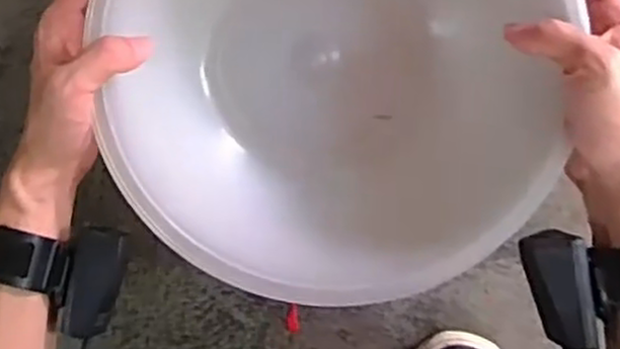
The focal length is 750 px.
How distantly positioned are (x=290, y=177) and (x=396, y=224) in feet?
0.280

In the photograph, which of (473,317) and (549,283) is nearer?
(549,283)

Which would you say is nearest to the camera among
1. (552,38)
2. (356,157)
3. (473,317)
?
(552,38)

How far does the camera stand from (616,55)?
1.483ft

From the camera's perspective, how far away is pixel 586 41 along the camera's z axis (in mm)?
452

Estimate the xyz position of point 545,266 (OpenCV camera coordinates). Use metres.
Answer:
(0.139, 0.054, 0.494)

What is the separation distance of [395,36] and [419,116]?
61 millimetres

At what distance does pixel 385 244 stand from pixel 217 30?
20.3 cm

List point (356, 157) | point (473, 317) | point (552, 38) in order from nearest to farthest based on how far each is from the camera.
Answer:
point (552, 38) < point (356, 157) < point (473, 317)

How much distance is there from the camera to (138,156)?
0.493 m

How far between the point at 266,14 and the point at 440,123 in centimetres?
14.6

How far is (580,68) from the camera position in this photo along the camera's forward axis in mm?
451

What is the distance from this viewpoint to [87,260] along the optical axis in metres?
0.473

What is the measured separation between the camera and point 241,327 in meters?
0.663

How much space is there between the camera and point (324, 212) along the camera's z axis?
586 mm

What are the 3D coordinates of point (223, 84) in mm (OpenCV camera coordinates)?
(-65, -67, 557)

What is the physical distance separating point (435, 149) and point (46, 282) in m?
0.289

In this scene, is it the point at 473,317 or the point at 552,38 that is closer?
the point at 552,38

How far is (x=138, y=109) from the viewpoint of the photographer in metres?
0.503

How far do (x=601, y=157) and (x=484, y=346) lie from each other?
0.243m

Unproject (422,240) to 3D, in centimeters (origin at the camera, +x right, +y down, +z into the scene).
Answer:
(8.0, 4.7, 58.0)

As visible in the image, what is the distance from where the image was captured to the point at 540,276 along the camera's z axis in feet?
1.634
